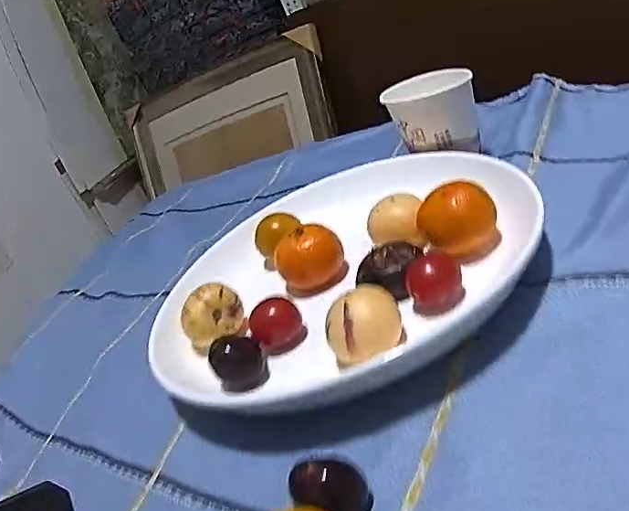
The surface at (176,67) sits 1.66 metres from the camera.
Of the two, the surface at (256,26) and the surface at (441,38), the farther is the surface at (256,26).
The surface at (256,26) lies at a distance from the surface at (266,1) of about 0.08 metres.
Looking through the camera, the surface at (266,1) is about 1.44 metres away.
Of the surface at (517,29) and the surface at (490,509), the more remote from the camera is the surface at (517,29).
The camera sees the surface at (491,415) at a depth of 0.23 metres.
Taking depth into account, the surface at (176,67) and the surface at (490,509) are 1.70 metres apart.
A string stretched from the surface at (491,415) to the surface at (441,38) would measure 1.17 metres.
